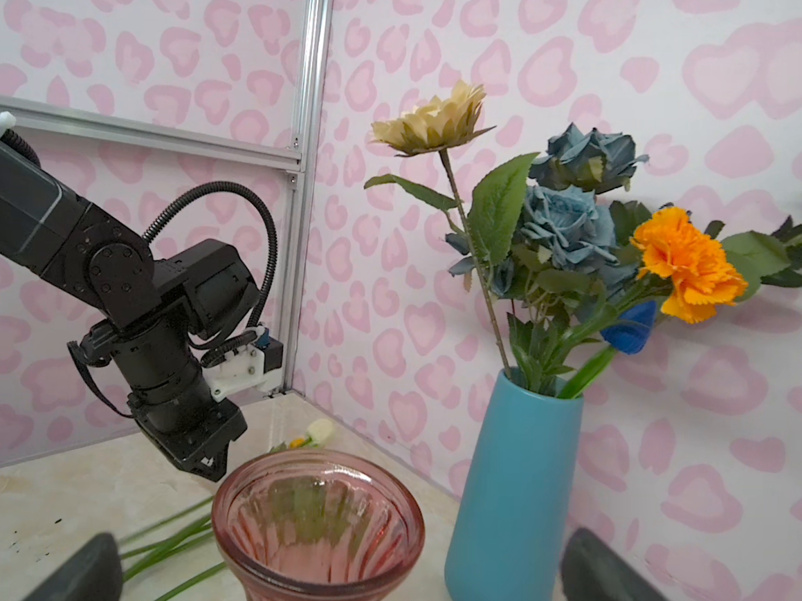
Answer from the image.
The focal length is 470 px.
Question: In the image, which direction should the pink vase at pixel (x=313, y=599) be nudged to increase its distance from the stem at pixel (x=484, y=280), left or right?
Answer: Left

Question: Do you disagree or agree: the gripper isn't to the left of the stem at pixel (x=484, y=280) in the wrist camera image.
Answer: Disagree

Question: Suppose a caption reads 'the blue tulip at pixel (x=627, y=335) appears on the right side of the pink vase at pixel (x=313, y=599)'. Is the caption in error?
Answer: No

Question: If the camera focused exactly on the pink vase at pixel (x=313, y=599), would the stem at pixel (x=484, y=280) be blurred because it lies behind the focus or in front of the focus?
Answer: Behind the focus

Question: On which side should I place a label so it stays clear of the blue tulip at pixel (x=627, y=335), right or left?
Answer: Left

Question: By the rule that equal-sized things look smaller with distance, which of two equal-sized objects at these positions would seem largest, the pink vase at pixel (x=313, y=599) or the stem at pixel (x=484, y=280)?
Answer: The pink vase

